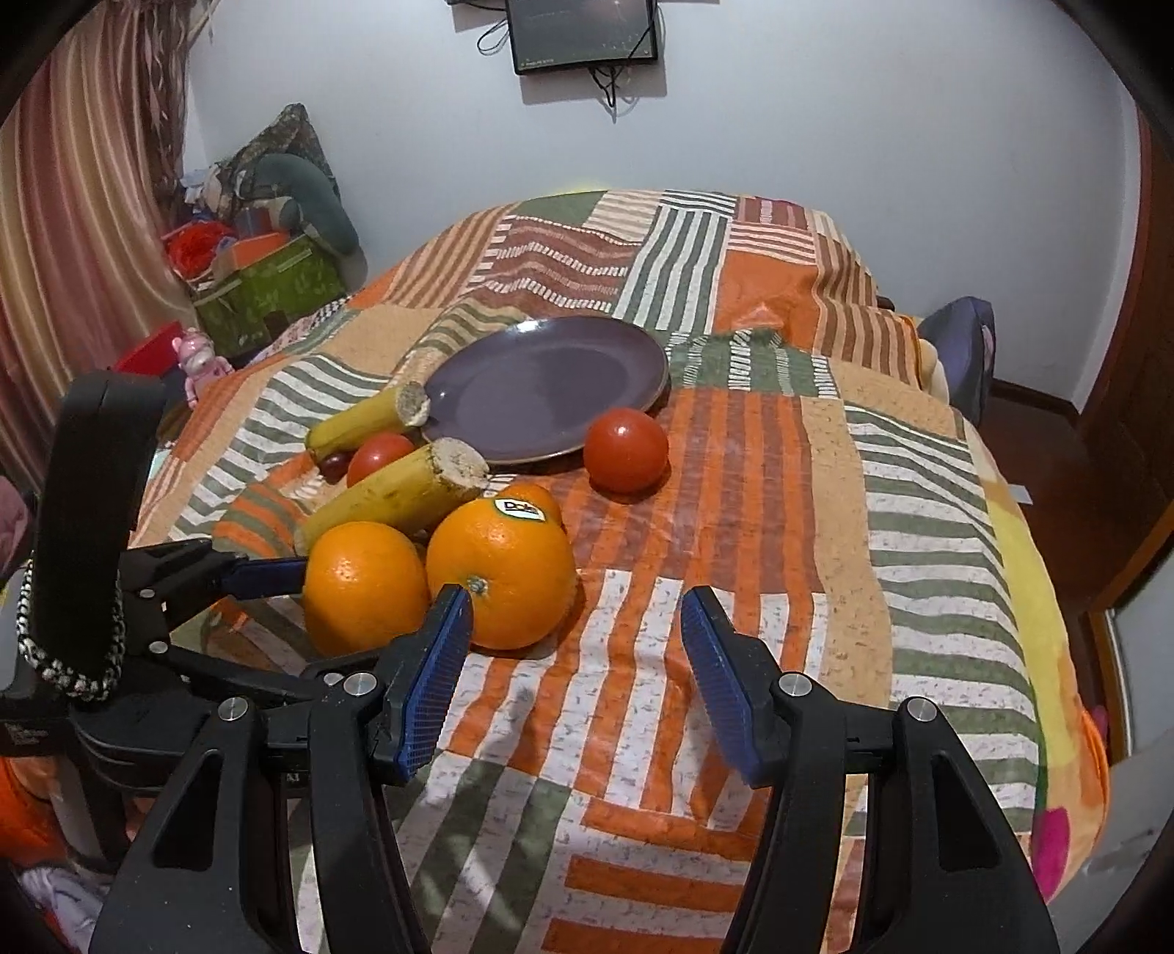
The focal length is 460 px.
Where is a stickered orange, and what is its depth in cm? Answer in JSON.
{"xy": [503, 573], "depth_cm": 16.3}
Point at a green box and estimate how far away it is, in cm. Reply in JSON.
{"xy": [268, 290], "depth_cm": 114.1}
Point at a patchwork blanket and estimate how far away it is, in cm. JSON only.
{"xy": [742, 470], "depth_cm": 24.9}
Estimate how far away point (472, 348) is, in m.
0.386
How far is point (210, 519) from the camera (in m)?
0.270
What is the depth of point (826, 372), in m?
0.318
